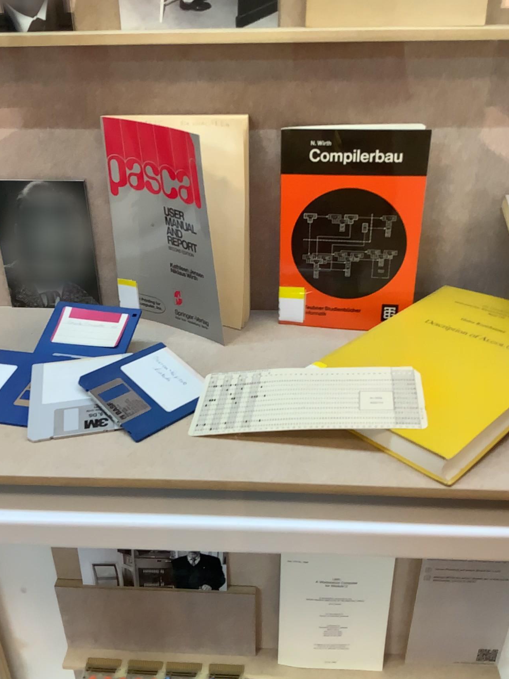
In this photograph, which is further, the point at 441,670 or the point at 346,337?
the point at 441,670

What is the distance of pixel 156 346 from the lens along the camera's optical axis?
629 millimetres

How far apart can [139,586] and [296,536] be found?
62cm

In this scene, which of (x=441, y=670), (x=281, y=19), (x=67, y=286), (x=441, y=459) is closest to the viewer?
(x=441, y=459)

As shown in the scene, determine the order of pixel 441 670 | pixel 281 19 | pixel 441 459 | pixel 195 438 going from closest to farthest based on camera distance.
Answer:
pixel 441 459, pixel 195 438, pixel 281 19, pixel 441 670

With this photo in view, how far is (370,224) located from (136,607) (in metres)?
0.74

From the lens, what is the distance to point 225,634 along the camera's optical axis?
3.46ft

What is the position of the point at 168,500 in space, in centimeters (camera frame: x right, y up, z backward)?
(-7, -12, -49)

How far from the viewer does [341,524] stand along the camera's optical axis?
479mm

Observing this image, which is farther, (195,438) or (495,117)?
(495,117)

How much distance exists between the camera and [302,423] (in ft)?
1.67

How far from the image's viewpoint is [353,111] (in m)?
0.62

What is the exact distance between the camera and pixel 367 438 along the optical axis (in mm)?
497

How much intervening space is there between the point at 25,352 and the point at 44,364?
52 mm

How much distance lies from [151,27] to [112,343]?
0.99 ft

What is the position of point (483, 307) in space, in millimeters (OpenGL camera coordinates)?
(229, 32, -634)

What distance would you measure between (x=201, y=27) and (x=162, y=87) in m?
0.07

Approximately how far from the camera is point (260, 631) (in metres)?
1.06

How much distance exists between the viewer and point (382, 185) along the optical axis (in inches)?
24.1

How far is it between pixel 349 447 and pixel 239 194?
0.95ft

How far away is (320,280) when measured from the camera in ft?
2.19

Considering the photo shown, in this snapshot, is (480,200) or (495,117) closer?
(495,117)

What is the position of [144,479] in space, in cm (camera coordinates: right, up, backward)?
(-8, -11, -49)
